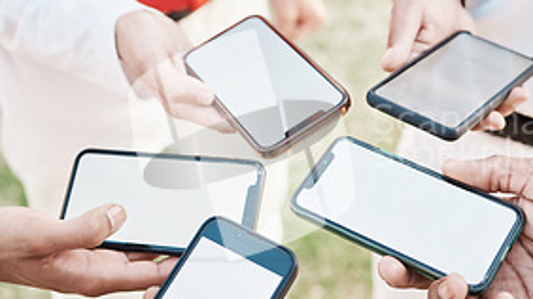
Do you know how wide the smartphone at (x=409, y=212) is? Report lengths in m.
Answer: Something like 0.063 metres.
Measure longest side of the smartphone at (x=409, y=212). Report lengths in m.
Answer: 0.142 metres end to end.
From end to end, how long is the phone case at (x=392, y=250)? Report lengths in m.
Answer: It's 0.136 metres long.
